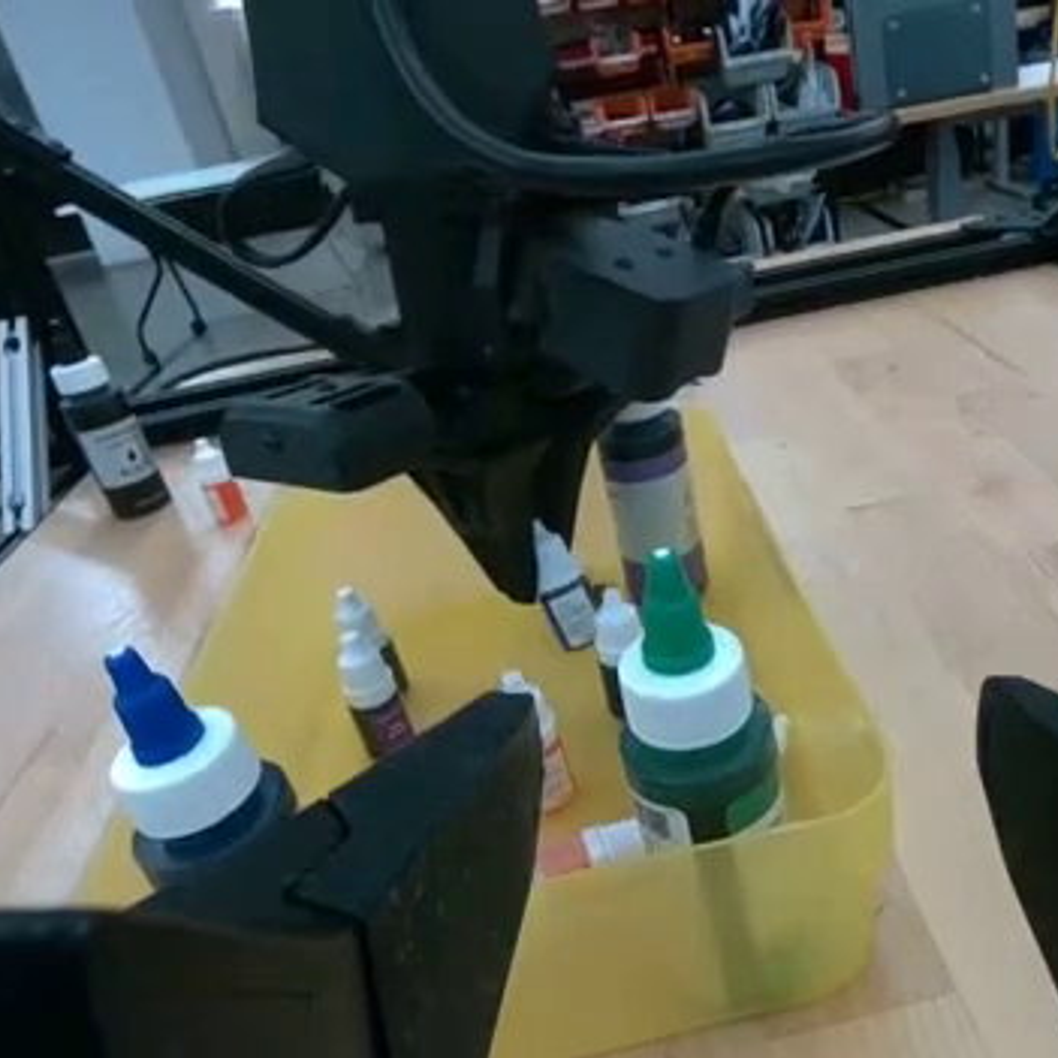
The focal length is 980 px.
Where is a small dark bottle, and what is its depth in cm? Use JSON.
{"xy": [100, 417], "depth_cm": 55.3}
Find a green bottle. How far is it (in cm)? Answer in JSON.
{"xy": [697, 739], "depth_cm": 19.2}
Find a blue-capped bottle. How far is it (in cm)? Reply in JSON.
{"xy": [206, 797], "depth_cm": 20.7}
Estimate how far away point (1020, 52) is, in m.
2.092
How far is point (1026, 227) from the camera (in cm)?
71.9
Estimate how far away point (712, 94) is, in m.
1.937
